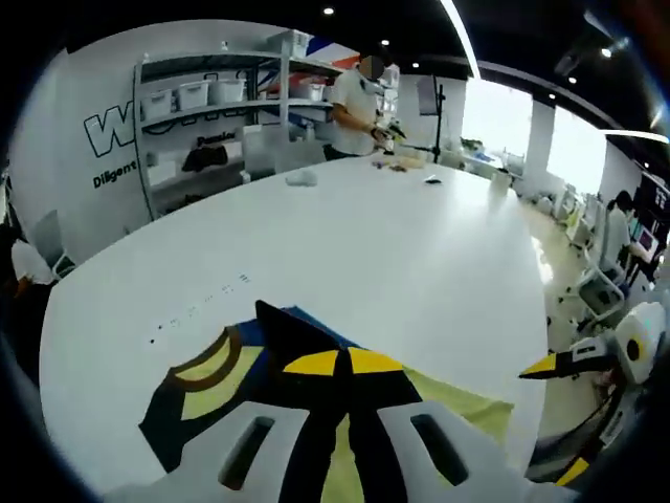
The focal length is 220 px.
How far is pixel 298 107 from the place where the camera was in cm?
179.9

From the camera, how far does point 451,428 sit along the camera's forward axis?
45 mm
